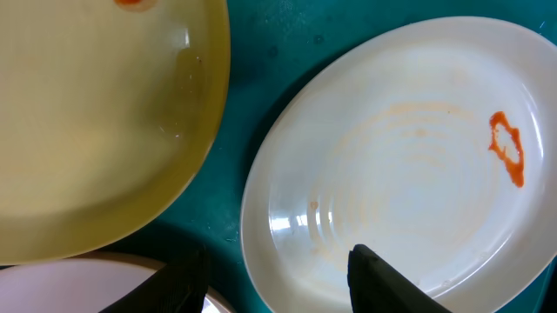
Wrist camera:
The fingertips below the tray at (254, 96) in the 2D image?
Yes.
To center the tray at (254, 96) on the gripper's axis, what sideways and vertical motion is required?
Go 1 cm left and 4 cm up.
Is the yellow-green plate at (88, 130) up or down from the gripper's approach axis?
Move the gripper up.
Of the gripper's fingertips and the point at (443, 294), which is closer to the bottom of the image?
The point at (443, 294) is closer to the bottom edge than the gripper's fingertips.
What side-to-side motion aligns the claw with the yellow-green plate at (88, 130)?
That's 8 cm left.
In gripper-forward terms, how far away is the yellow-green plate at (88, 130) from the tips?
4 cm more.
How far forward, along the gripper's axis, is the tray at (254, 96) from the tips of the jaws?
The tray at (254, 96): 6 cm.
